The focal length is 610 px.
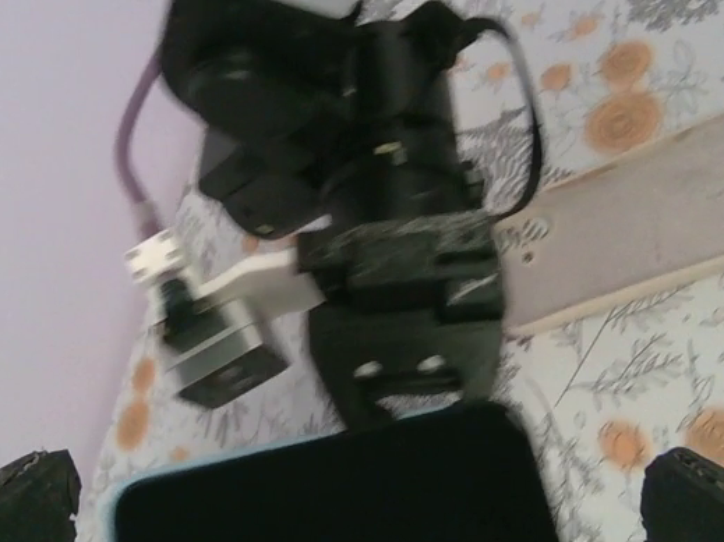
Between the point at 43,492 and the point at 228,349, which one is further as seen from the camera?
the point at 228,349

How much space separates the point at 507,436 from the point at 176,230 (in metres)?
0.42

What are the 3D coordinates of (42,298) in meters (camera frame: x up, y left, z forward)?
(-0.022, 0.249, 0.461)

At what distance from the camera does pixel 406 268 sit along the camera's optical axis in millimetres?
183

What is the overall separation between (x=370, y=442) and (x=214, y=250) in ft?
1.11

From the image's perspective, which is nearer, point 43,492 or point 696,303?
point 43,492

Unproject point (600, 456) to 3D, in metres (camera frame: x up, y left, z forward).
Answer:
(-0.085, -0.109, 0.279)

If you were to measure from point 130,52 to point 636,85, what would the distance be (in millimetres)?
418

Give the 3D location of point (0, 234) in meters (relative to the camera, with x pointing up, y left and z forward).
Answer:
(0.027, 0.268, 0.436)

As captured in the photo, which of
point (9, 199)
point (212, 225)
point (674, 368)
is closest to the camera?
point (674, 368)

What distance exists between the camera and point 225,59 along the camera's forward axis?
0.19 metres

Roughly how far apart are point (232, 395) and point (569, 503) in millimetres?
162

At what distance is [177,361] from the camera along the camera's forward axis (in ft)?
0.72

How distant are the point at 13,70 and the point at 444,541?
0.46 metres

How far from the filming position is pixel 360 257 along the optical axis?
186mm

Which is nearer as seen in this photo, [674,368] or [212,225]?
[674,368]

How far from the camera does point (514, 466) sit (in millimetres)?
186

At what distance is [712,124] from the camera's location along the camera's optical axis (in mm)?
307

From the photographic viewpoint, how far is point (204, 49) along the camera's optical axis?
0.19 meters

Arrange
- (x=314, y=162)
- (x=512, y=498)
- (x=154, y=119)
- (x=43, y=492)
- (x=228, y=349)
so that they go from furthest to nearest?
(x=154, y=119) > (x=314, y=162) > (x=228, y=349) > (x=512, y=498) > (x=43, y=492)

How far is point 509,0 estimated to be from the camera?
0.42 metres

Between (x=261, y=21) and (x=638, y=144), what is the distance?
0.23 m

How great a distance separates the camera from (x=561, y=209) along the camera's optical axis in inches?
13.20
